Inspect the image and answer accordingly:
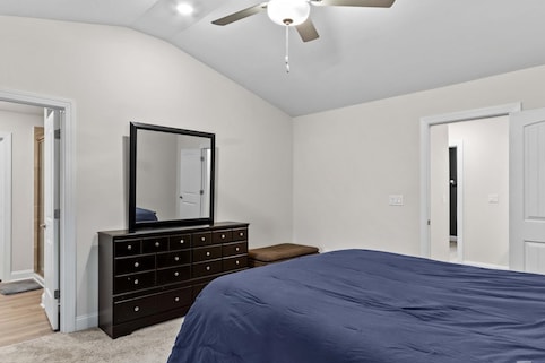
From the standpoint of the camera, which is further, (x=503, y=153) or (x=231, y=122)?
(x=503, y=153)

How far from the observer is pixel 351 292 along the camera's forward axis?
173cm

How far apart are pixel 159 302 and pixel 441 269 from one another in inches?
99.1

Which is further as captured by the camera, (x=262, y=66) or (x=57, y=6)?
(x=262, y=66)

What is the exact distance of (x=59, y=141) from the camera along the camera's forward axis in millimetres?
3338

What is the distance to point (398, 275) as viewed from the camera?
208 cm

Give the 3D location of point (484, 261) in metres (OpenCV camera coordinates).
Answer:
(3.31, 1.26, 5.57)

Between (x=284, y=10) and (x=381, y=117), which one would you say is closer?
(x=284, y=10)

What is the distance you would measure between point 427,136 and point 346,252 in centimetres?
203

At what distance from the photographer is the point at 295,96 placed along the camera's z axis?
4758 mm

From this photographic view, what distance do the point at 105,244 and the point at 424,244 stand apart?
3294mm

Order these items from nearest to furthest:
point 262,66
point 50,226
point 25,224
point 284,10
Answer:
1. point 284,10
2. point 50,226
3. point 262,66
4. point 25,224

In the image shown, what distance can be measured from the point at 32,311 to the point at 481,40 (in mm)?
5155

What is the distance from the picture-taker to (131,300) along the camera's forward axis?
3.22 metres

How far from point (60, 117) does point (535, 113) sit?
4301 mm

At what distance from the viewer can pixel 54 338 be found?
3.12 meters

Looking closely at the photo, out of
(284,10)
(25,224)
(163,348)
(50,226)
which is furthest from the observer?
(25,224)

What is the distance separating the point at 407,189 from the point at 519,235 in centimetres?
118

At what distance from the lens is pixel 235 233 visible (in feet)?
13.4

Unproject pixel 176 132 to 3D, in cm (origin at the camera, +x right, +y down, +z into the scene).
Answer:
(-105, -53, 393)

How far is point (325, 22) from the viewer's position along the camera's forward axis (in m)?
3.25

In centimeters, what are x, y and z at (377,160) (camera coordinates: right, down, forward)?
(130, -27, 443)

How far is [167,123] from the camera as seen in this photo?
13.0 feet
